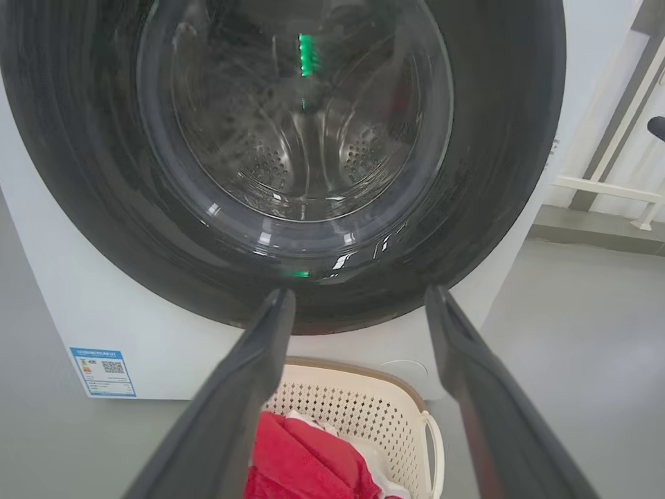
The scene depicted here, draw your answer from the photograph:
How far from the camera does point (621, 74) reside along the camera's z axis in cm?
116.9

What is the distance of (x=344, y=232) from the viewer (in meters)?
0.416

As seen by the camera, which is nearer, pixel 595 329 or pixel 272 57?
pixel 272 57

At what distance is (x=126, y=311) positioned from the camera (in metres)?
0.442

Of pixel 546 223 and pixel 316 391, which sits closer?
pixel 316 391

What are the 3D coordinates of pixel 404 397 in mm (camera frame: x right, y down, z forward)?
(102, 209, 472)

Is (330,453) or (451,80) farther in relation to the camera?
(330,453)

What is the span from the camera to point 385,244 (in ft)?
1.295

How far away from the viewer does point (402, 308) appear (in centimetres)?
40.2

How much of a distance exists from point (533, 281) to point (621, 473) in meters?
0.590

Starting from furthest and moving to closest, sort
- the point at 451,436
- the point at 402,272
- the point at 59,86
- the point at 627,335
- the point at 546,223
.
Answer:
the point at 546,223
the point at 627,335
the point at 451,436
the point at 402,272
the point at 59,86

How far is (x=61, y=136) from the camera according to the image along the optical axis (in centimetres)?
28.9

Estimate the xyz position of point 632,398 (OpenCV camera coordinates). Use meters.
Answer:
(0.648, 0.324, 0.668)

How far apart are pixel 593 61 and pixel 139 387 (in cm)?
71.5

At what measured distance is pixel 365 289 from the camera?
396 mm

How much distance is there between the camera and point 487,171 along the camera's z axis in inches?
12.68

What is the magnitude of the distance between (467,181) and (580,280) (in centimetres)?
103.3

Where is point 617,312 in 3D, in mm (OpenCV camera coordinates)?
(857, 191, 937)

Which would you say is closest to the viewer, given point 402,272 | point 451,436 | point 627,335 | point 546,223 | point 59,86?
point 59,86

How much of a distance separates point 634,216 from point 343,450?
1.777 meters

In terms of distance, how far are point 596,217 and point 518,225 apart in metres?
1.408

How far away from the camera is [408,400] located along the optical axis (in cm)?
46.8

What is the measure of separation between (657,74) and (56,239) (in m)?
1.845
